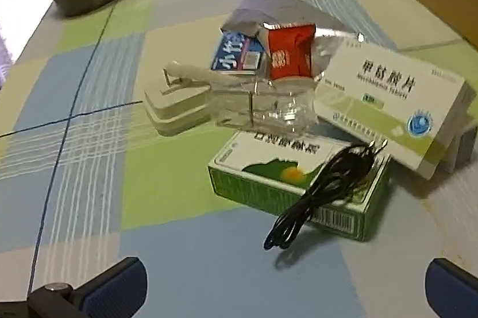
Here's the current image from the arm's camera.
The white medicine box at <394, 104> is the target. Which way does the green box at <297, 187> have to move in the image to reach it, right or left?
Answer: right
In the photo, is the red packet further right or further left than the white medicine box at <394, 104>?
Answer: left
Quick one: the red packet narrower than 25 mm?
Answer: No.
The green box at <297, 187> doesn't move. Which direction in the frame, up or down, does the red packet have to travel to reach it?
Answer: down
